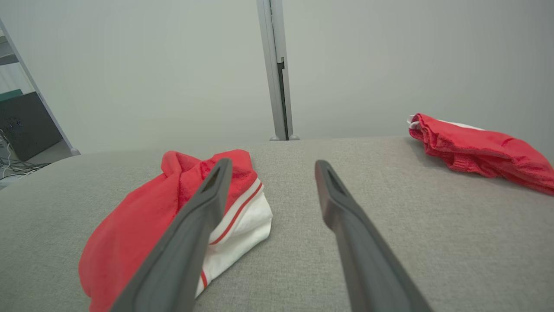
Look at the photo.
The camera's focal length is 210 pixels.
### Which is nearer in depth, the spot at pixel (x=97, y=105) or the spot at pixel (x=339, y=287)?
The spot at pixel (x=339, y=287).

### How far off is the spot at pixel (x=276, y=277) from whoever took this picture?
Roughly 18.9 centimetres.

### Estimate the distance from the camera to the garment @ (x=143, y=225).
Roughly 16.7 centimetres.

